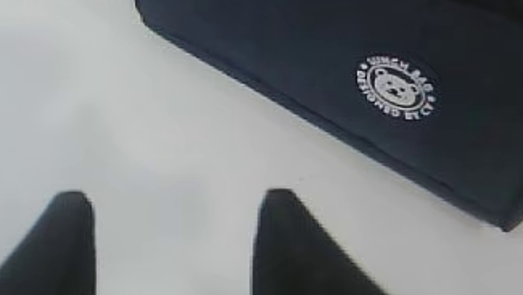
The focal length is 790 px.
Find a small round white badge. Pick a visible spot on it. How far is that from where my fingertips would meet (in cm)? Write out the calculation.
Where the fingertips would meet: at (172, 246), depth ≈ 12.0 cm
Small round white badge: at (398, 91), depth ≈ 32.8 cm
Forward = object depth - fingertip depth = 32.8 - 12.0 = 20.8 cm
Right of the fingertips ≈ 9.7 cm
Down from the fingertips ≈ -1.0 cm
Total distance = sqrt(forward^2 + right^2 + down^2) = sqrt(20.8^2 + 9.7^2 + (-1.0)^2) = 23.0 cm
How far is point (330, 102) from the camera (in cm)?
36.5
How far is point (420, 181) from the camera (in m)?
0.363
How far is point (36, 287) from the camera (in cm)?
8.9
